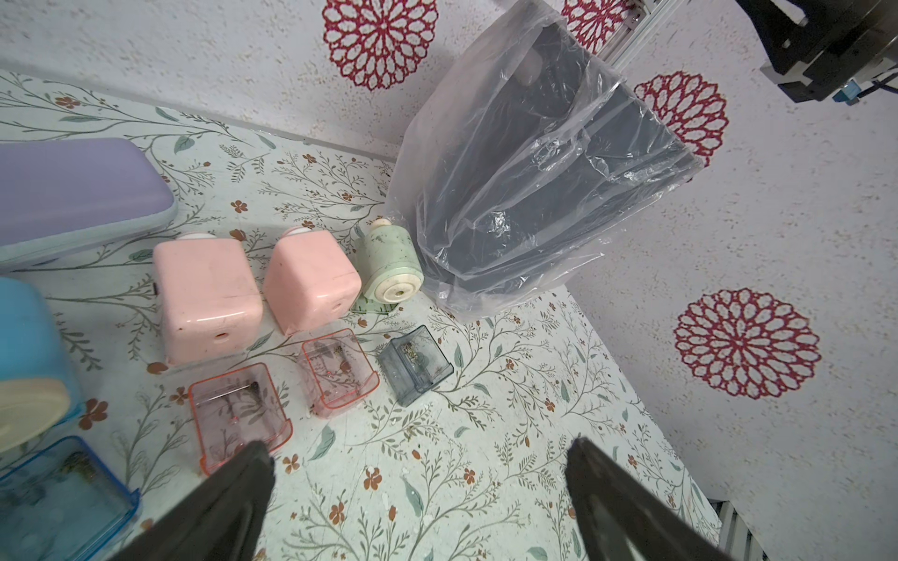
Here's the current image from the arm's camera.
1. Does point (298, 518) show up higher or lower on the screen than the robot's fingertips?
Lower
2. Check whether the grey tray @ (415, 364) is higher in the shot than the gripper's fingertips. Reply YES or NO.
YES
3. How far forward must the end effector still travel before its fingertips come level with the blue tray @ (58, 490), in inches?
1.6 in
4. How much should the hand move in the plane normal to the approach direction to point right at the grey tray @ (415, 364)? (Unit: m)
Left: 0.013 m, down: 0.139 m
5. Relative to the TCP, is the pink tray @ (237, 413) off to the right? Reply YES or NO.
NO
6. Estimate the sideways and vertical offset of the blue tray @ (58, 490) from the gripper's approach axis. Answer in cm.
Left: 20.3 cm, down: 8.8 cm
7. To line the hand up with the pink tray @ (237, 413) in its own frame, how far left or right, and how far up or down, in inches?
Left: 5.5 in, down: 4.0 in
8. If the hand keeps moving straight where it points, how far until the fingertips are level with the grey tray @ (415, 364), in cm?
19.4 cm
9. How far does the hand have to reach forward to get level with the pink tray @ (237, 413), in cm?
10.4 cm
